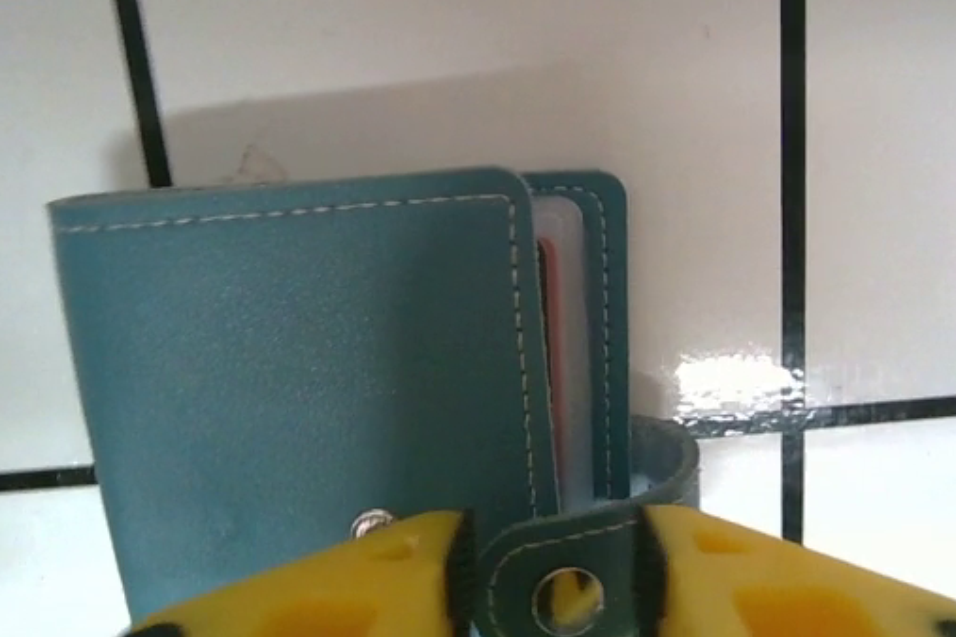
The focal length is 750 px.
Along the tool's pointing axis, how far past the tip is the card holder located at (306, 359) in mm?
18 mm.
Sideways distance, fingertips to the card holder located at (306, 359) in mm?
Left: 34 mm.
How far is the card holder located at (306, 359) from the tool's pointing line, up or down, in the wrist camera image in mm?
Up: 16 mm.
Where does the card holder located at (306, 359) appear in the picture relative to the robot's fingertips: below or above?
Above.
